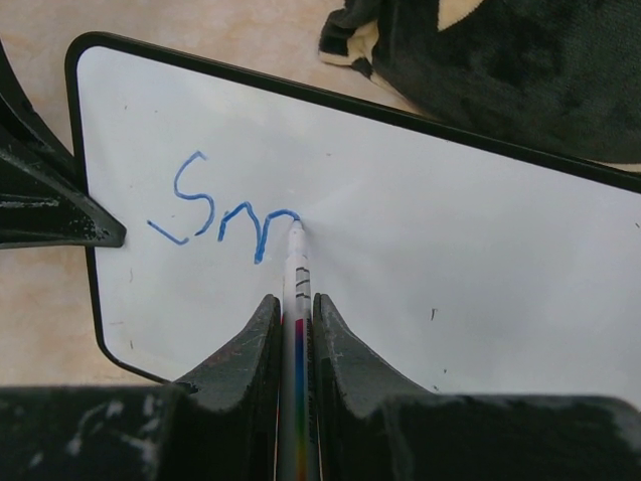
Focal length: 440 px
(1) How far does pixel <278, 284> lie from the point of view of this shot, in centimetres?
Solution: About 22.2 cm.
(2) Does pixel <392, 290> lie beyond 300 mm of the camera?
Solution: no
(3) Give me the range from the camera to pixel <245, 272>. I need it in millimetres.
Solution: Maybe 224 mm.
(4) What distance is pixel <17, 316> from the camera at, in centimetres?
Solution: Close to 33.1 cm.
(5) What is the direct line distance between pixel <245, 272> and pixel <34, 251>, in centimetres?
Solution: About 23.5 cm apart.
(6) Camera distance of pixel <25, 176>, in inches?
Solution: It's about 8.3 in away.
